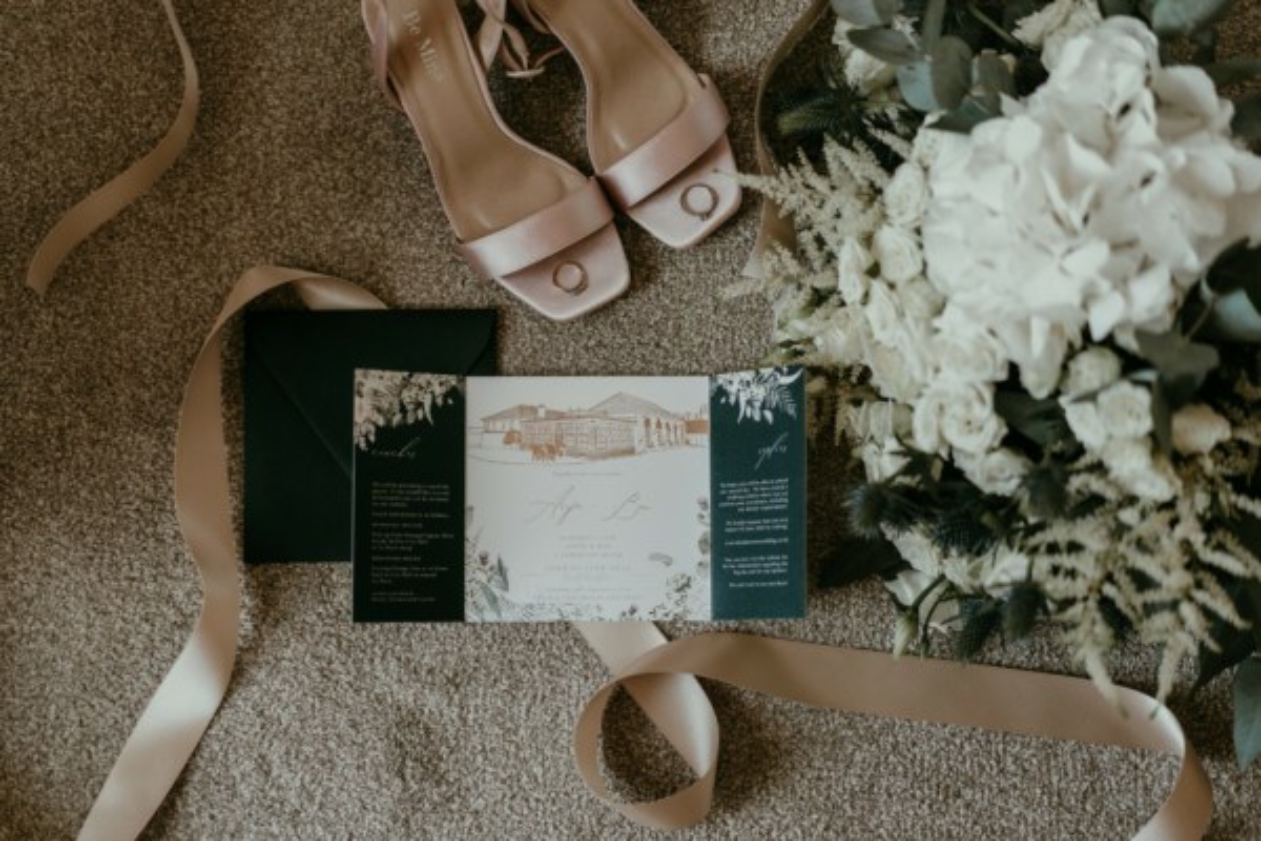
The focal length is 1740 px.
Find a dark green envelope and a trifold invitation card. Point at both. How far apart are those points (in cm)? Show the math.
Dark green envelope: pixel (324, 413), depth ≈ 104.7 cm
Trifold invitation card: pixel (581, 499), depth ≈ 104.7 cm
Gap in the image plane ≈ 16.3 cm
Depth gap = 104.7 - 104.7 = 0.0 cm
Straight-line distance = sqrt(gap in the image plane^2 + depth gap^2) = sqrt(16.3^2 + 0.0^2) = 16.3 cm
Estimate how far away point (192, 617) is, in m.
1.058
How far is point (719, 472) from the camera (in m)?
1.042
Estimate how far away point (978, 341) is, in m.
0.840
